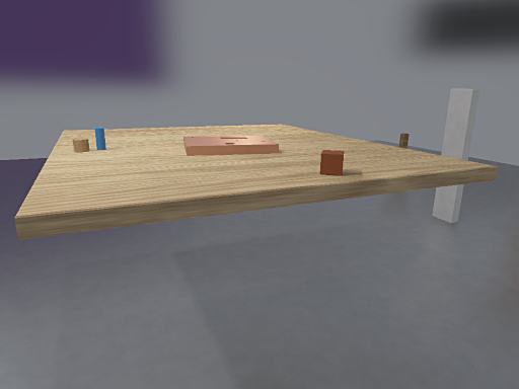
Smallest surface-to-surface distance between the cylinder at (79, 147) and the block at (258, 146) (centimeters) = 22.3 cm
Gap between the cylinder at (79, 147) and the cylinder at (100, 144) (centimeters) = 1.6 cm
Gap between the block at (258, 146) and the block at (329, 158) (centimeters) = 20.0 cm
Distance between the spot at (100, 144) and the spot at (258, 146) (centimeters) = 38.0 cm
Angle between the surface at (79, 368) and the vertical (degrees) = 90°
